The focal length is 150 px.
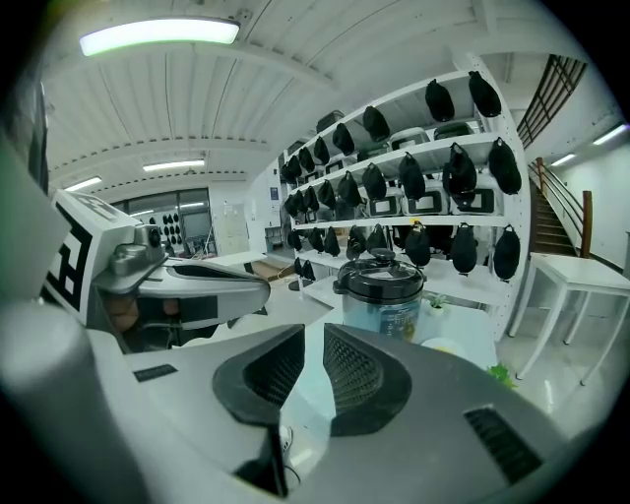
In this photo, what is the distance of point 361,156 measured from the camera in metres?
1.124

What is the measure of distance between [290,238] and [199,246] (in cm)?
376.1

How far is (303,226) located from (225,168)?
12.468 ft

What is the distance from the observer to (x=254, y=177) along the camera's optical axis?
4223 millimetres

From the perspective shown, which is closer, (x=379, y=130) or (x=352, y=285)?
(x=352, y=285)

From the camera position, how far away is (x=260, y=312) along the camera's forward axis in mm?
1743

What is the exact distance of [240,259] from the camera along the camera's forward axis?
5.232 feet

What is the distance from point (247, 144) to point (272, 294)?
3012 millimetres

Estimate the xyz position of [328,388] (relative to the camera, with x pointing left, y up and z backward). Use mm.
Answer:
(-38, -339, -289)

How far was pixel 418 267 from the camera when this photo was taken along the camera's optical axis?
0.819 metres

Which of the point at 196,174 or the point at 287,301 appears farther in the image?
the point at 196,174

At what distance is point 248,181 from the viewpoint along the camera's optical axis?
4.344 meters

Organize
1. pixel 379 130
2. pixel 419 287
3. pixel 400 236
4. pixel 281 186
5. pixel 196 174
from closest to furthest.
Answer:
pixel 419 287 < pixel 379 130 < pixel 400 236 < pixel 196 174 < pixel 281 186

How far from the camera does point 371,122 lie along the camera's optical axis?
73.3 cm

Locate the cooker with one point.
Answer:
[381, 296]

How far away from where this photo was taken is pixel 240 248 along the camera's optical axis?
408.2 centimetres

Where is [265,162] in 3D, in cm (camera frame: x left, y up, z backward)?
(124.8, 232.0, -347.2)

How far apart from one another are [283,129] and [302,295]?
2994 mm
